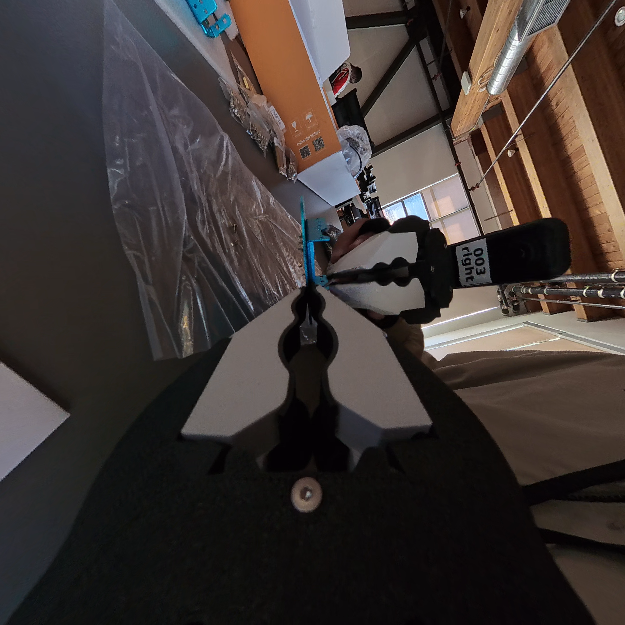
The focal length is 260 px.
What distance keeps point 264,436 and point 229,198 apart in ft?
0.67

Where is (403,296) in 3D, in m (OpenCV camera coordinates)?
(0.069, -0.012, 0.198)

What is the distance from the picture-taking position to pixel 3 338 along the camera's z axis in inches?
2.94

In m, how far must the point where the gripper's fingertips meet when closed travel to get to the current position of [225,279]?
0.07

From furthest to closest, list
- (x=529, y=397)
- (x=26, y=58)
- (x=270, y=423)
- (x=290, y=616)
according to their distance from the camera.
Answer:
(x=529, y=397)
(x=26, y=58)
(x=270, y=423)
(x=290, y=616)

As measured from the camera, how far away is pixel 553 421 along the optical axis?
0.796 feet

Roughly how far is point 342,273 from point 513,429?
23.6 cm

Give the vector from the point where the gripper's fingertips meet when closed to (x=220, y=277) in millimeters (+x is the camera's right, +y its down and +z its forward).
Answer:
(-61, -9, 22)

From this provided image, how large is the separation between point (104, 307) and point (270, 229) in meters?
0.20

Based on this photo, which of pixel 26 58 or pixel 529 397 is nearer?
pixel 26 58

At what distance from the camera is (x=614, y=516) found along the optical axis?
0.18 m

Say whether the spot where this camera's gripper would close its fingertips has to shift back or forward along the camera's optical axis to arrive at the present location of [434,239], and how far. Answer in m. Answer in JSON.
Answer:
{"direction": "forward", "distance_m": 0.080}

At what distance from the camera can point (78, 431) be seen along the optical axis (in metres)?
0.08

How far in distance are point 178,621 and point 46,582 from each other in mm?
25

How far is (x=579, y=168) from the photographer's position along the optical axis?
3.47 m

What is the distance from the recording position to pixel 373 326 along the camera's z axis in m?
0.10

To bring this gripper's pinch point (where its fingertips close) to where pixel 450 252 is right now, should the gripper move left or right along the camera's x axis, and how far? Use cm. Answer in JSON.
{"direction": "right", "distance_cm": 13.3}

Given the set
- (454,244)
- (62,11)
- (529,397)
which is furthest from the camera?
(529,397)

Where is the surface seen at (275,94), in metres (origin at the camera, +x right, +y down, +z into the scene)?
(-0.059, -0.344, 0.415)

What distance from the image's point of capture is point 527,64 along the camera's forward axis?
12.078ft

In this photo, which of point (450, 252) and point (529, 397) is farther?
point (529, 397)

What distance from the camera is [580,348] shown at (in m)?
3.32

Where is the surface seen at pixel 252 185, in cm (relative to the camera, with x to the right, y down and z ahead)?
(-5.7, -12.1, 24.8)

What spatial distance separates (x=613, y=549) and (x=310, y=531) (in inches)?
9.72

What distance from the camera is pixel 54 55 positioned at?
115 millimetres

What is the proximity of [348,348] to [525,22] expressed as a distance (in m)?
4.33

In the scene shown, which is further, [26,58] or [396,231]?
[396,231]
